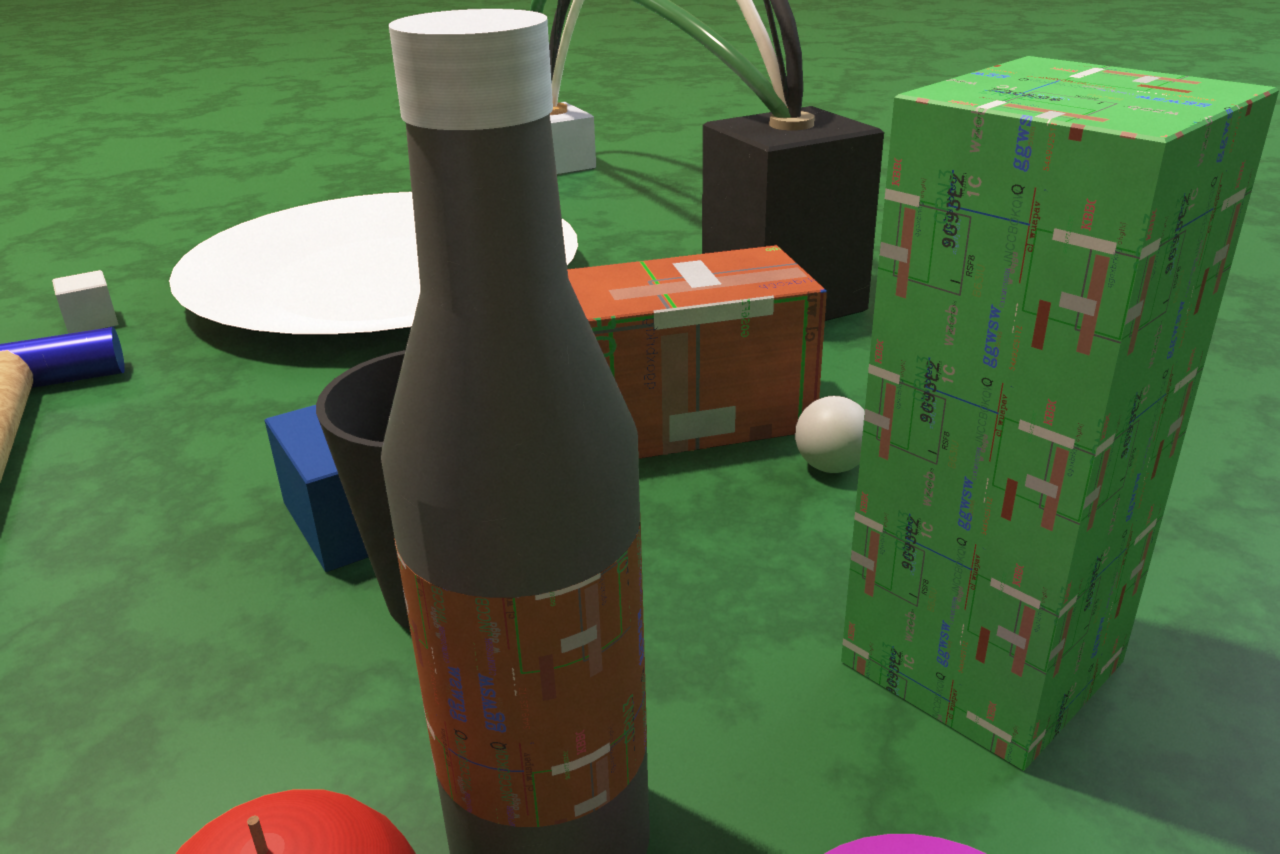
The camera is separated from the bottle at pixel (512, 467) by 21.8 centimetres.
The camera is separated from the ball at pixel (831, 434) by 46.3 centimetres.
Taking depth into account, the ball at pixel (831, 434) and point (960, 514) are 15.5 centimetres apart.
